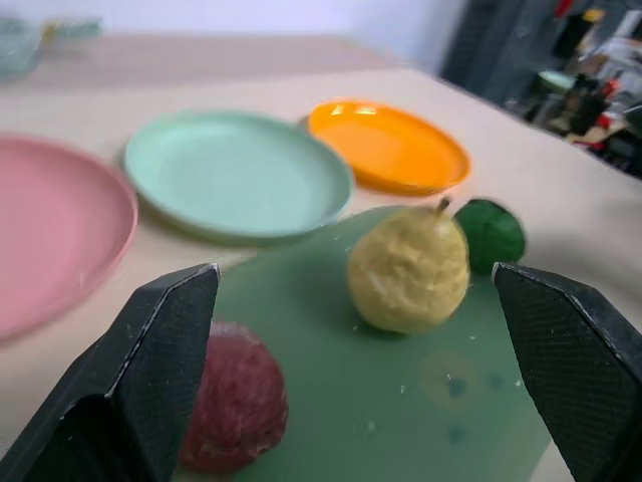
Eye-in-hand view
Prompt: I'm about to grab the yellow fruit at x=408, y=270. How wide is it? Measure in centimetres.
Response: That'd be about 7.2 cm.

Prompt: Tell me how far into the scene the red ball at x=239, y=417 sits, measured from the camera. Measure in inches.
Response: Around 6.0 in.

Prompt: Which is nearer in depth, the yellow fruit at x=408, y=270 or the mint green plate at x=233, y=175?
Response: The yellow fruit is nearer.

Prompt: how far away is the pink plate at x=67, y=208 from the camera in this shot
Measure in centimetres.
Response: Approximately 27.4 cm.

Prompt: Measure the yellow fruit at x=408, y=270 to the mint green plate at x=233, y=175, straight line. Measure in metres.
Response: Around 0.204 m.

